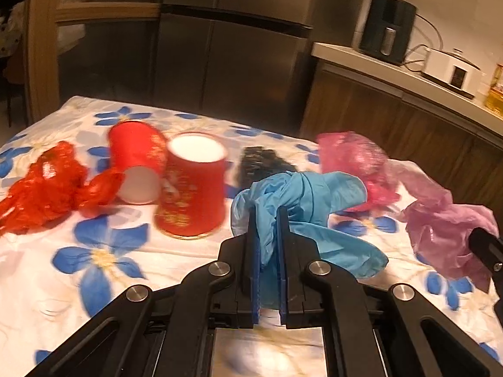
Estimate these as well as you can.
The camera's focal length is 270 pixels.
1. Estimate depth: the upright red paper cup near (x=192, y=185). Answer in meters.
0.210 m
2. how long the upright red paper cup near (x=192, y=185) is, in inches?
3.9 in
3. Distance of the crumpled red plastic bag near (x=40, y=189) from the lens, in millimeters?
167 mm
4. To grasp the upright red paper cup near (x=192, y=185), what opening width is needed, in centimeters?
5.6 cm
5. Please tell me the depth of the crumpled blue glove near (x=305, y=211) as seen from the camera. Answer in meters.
0.127 m
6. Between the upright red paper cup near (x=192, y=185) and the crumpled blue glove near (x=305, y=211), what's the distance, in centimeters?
11.5 cm
